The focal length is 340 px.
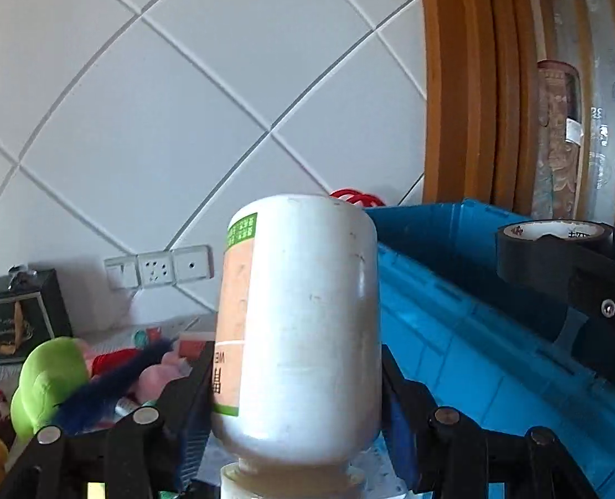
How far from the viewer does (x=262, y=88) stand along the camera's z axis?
0.716 metres

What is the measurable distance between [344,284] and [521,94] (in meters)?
1.198

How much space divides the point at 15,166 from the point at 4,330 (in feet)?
1.200

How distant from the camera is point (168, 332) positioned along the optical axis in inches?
28.88

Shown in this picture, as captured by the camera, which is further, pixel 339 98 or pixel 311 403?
pixel 339 98

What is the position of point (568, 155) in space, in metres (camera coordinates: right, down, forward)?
(1.067, -0.389, 1.047)

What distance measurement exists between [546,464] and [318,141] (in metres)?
0.822

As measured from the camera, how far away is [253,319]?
9.5cm

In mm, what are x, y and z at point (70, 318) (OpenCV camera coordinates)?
(-582, 166, 680)

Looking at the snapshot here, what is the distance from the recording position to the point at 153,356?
49.6 cm

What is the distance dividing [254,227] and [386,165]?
865mm

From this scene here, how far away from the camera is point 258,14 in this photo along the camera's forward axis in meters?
0.649

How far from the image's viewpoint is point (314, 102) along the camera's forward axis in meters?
0.775

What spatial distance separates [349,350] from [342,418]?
0.76 inches

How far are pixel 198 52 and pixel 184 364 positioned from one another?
63.8 cm

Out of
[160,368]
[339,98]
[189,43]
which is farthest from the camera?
[339,98]

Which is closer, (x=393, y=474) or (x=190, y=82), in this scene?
(x=393, y=474)

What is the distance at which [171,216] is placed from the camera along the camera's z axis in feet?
2.376

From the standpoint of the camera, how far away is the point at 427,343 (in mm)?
285

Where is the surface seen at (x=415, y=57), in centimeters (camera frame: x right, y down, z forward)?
(31.9, -55.7, 84.0)

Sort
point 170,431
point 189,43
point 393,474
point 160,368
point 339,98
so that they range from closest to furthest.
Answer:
point 170,431 < point 393,474 < point 160,368 < point 189,43 < point 339,98

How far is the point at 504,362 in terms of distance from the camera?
0.203 metres

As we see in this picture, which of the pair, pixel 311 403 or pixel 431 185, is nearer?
pixel 311 403
